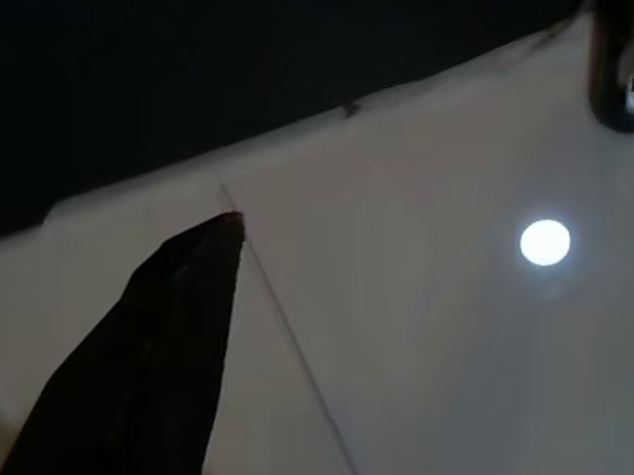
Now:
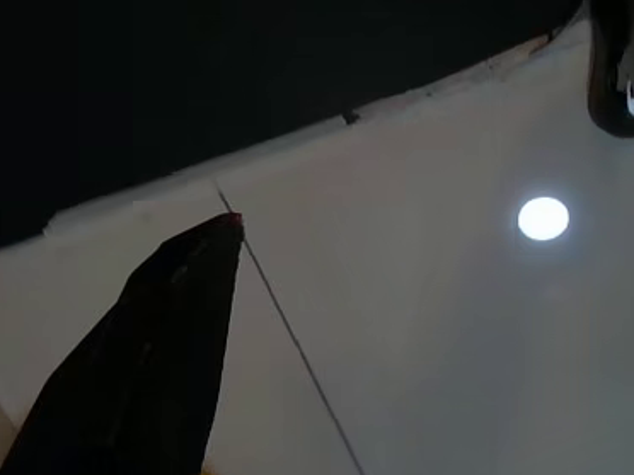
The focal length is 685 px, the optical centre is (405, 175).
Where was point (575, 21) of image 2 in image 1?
[576, 16]
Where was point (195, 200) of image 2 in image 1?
[195, 192]
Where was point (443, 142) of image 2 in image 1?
[442, 137]
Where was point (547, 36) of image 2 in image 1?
[549, 32]
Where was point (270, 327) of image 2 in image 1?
[265, 326]
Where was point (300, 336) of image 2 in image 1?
[296, 335]
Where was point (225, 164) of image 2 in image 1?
[226, 156]
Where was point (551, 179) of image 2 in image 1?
[553, 183]
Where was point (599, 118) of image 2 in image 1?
[599, 112]
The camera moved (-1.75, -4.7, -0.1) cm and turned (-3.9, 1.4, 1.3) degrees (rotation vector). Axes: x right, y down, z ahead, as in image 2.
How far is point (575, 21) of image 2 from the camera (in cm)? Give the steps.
Same point in image 1: (576, 16)
Lens distortion: small
Without the rotation = (576, 16) rotated by (3.9, -1.4, -1.3) degrees = (557, -37)
Parallax in y = -37 − 21 = -58 px
Pixels from centre = -37 − 175 = -212 px
Depth = (focal length × move down − pixels from centre × move ahead) / parallax = (685 × (-4.7) − (-212) × (-0.1)) / (-58) = (-3219.5 − 21.2) / (-58) = -3240.7 / (-58) = 55.9 cm
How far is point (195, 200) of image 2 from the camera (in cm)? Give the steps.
Same point in image 1: (195, 192)
Lens distortion: small
Without the rotation = (195, 192) rotated by (3.9, -1.4, -1.3) degrees = (176, 150)
Parallax in y = 150 − 200 = -50 px
Pixels from centre = 150 − 175 = -25 px
Depth = (focal length × move down − pixels from centre × move ahead) / parallax = (685 × (-4.7) − (-25) × (-0.1)) / (-50) = (-3219.5 − 2.5) / (-50) = -3222 / (-50) = 64.4 cm
